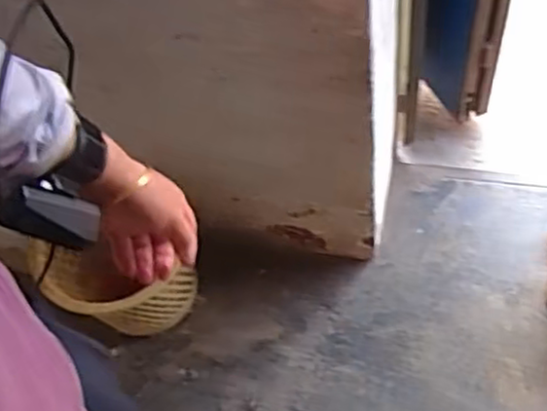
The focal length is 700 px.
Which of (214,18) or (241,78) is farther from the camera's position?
(241,78)

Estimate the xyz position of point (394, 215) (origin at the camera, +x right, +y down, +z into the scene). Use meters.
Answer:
(0.243, 0.021, 1.390)

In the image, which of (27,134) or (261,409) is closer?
(27,134)

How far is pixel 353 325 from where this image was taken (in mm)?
1302

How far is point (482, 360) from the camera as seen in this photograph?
4.041ft

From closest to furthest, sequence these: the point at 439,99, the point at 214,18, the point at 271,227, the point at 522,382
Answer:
the point at 214,18
the point at 522,382
the point at 271,227
the point at 439,99

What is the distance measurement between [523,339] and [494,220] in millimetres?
243

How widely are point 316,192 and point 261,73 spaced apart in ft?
0.948

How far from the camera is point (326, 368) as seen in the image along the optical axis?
127.3 centimetres

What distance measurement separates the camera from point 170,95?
1.030 m

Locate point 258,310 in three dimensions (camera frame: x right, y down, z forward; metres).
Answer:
(-0.027, 0.198, 1.340)

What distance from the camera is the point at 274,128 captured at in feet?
3.449

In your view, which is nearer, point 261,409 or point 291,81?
point 291,81

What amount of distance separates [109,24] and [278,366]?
26.52 inches

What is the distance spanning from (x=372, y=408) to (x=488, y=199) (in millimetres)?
476

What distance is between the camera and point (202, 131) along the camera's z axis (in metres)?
1.096

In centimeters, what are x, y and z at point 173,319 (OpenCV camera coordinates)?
(-18.0, 21.0, 131.5)

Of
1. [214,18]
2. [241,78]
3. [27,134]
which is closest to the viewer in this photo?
[27,134]

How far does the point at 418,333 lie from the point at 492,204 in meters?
0.309

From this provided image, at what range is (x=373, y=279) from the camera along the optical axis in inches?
52.59

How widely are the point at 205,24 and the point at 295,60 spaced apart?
0.387ft

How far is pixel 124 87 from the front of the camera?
1031mm

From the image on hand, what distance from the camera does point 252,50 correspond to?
2.969ft
